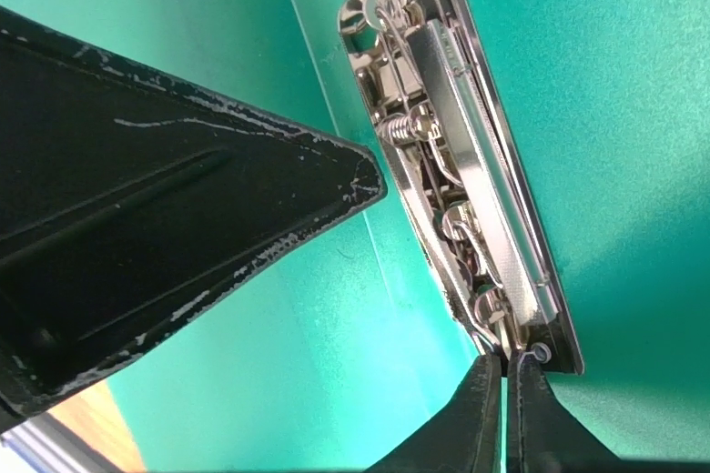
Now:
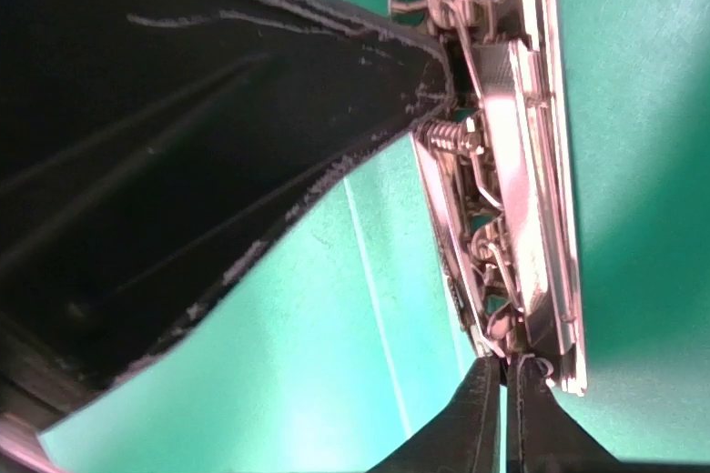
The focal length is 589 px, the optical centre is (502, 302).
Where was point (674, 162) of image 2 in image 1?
[609, 290]
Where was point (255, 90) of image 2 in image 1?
moved
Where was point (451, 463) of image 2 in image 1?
on the gripper
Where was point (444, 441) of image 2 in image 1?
on the gripper
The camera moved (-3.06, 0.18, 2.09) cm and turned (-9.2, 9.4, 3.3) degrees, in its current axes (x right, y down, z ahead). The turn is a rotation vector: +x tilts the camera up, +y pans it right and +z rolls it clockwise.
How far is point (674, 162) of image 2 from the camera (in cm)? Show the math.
Match in image 1: (609, 290)
Lens distortion: small
Without the rotation = (609, 290) rotated by (9.2, -9.4, -3.3) degrees = (508, 192)
Parallax in x = 508 - 674 = -166 px
Pixels from centre = 508 - 502 = 6 px
Depth = (focal length * move right - pixels from centre * move ahead) / parallax = (589 * (-3.06) - 6 * 2.09) / (-166) = (-1802.34 - 12.54) / (-166) = -1814.88 / (-166) = 10.9 cm
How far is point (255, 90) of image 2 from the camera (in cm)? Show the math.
Match in image 1: it moved, so can't triangulate
Depth ~ 8.9 cm
